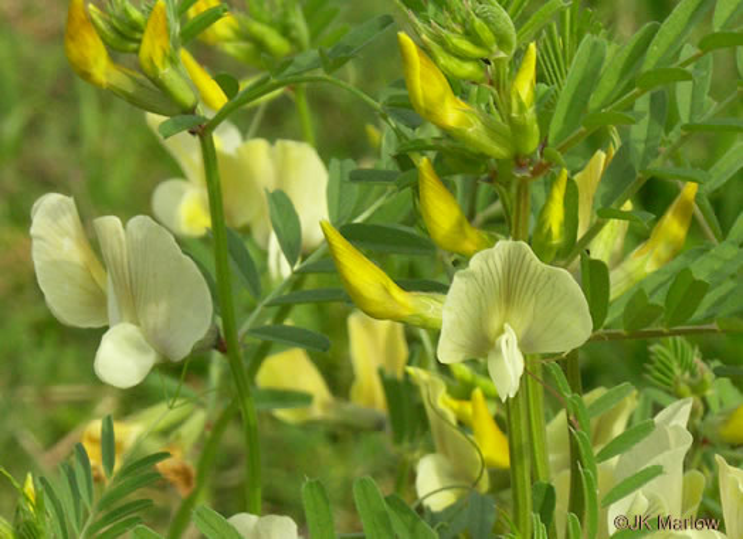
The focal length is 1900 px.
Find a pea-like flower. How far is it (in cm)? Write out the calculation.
Location: (121, 288)
Endpoints: (33, 207), (190, 351)
Size in the image = sqrt((190 - 33)^2 + (351 - 207)^2) = 213 px
Actual size: about 2.9 cm
Depth = focal length * actual size / size in the image = 1900 * 2.9 / 213 = 25.9 cm
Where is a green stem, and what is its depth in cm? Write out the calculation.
Location: (230, 322)
Endpoints: (204, 129), (258, 512)
Size in the image = sqrt((258 - 204)^2 + (512 - 129)^2) = 387 px
Actual size: about 5.4 cm
Depth = focal length * actual size / size in the image = 1900 * 5.4 / 387 = 26.5 cm
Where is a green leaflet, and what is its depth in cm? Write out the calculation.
Location: (577, 88)
Endpoints: (555, 145), (597, 37)
Size in the image = sqrt((597 - 555)^2 + (145 - 37)^2) = 116 px
Actual size: about 1.5 cm
Depth = focal length * actual size / size in the image = 1900 * 1.5 / 116 = 24.6 cm
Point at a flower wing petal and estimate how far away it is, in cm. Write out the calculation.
Location: (166, 290)
Endpoints: (141, 216), (186, 353)
Size in the image = sqrt((186 - 141)^2 + (353 - 216)^2) = 144 px
Actual size: about 2.0 cm
Depth = focal length * actual size / size in the image = 1900 * 2.0 / 144 = 26.4 cm
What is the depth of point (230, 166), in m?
0.33
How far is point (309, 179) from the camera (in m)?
0.33
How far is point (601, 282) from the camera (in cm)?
25.0
